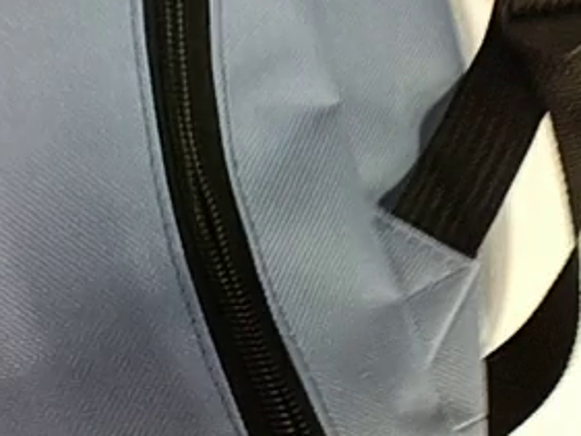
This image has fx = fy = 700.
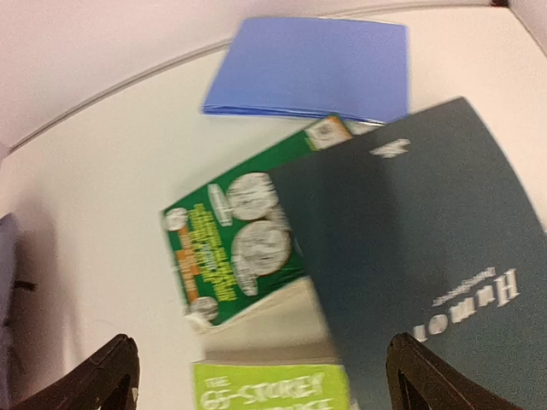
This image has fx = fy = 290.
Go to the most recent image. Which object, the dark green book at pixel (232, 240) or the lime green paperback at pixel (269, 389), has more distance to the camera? The dark green book.
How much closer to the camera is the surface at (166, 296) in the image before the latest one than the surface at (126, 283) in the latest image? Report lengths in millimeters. 154 mm.
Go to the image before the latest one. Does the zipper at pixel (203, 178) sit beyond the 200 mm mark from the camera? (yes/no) No.
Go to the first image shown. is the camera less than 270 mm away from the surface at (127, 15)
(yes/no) Yes.
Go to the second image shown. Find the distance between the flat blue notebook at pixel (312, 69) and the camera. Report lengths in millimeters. ~310 mm.
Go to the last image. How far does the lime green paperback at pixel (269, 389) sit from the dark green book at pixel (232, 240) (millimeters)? ~128 mm.
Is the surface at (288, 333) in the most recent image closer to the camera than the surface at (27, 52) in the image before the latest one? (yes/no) No.
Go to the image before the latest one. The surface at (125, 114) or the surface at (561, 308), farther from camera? The surface at (561, 308).
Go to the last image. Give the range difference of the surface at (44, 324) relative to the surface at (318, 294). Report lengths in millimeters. ~162 mm.
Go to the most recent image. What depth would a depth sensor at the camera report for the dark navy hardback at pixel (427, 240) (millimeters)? ~165 mm.
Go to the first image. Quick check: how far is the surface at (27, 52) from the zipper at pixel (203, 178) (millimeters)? ~48 mm.
